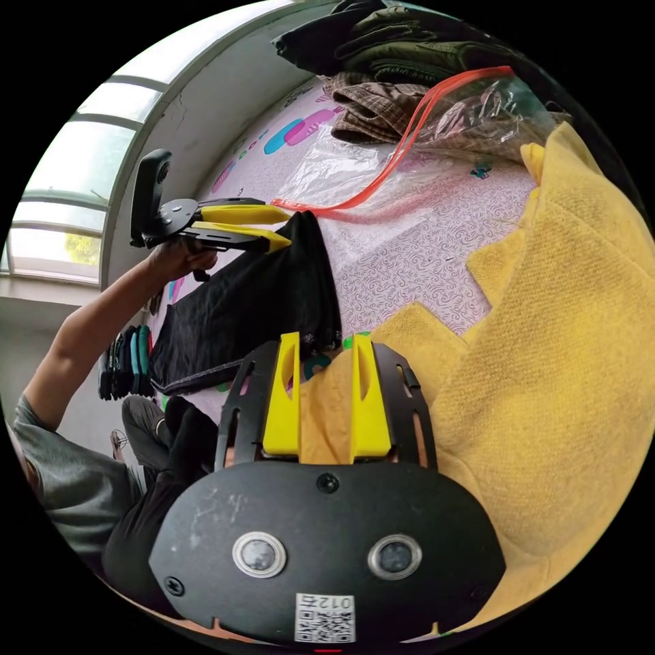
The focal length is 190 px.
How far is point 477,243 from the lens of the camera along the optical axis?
0.448ft

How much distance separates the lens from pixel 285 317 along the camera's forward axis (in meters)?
0.236

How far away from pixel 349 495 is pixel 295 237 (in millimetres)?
264

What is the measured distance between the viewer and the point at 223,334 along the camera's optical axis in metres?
0.312

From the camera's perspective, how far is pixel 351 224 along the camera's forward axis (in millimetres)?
215

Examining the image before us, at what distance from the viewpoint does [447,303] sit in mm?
152

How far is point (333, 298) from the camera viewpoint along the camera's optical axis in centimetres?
21.4

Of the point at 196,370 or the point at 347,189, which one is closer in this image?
the point at 347,189

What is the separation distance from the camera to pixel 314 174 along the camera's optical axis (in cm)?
26.4

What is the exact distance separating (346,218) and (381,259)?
0.081 metres

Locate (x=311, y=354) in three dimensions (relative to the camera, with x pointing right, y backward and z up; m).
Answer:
(-0.019, -0.208, -0.024)

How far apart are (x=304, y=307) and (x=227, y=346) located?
175 millimetres

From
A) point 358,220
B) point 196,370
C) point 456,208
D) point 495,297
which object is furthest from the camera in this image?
point 196,370

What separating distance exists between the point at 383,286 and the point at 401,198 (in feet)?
0.366

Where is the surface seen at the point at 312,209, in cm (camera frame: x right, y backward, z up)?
(-2.4, -24.9, 18.3)

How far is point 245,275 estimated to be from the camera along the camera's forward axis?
0.285m

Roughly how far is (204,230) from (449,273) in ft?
0.814

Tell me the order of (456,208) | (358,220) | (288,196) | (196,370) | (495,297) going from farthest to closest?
(196,370)
(288,196)
(358,220)
(456,208)
(495,297)

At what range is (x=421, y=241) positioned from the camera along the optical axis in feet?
0.552

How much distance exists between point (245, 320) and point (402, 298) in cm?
22.6

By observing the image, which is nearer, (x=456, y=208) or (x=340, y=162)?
(x=456, y=208)

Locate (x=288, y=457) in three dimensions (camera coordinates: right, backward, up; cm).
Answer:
(-1.4, -5.7, -4.3)

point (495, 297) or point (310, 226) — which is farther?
point (310, 226)
